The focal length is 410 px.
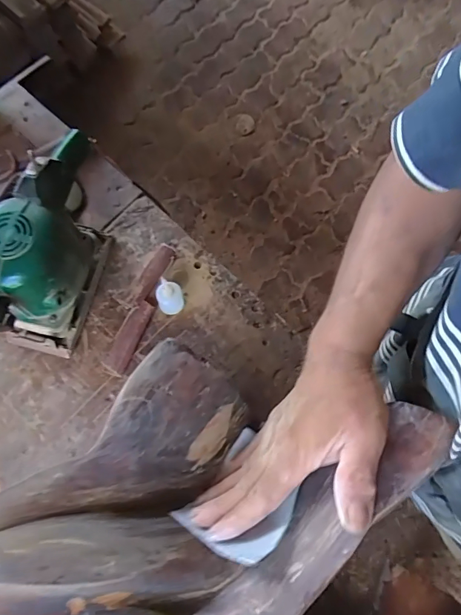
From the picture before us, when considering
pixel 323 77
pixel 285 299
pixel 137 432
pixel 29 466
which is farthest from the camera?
pixel 323 77

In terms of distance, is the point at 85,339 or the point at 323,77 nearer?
the point at 85,339

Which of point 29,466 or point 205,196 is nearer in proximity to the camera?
point 29,466

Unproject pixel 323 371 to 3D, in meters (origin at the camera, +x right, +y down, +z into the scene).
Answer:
(0.072, 0.050, 0.320)

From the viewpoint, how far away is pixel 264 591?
10.97 inches

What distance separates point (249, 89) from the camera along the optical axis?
1.692m

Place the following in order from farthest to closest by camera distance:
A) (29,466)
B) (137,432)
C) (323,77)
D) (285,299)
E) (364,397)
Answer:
(323,77) > (285,299) > (29,466) > (137,432) > (364,397)

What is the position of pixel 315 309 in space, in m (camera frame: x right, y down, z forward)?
(0.280, 0.014, 1.397)

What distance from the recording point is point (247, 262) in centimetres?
149.1

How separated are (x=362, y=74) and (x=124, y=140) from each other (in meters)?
0.958

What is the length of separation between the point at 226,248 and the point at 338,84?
0.807m

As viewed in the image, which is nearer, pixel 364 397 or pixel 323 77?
pixel 364 397

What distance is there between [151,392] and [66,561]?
5.35 inches

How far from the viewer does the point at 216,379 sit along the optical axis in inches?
14.41

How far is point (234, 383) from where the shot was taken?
23.81 inches

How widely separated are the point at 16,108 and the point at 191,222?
774 mm

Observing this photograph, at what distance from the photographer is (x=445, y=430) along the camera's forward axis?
0.974 feet

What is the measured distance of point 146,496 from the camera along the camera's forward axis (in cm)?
33.1

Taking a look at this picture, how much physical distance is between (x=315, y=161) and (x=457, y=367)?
1.414 m

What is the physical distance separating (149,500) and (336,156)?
1525 millimetres

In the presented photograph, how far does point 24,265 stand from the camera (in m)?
0.500

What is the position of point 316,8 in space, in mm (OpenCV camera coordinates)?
(345, -1206, 1835)

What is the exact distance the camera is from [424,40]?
5.840 feet
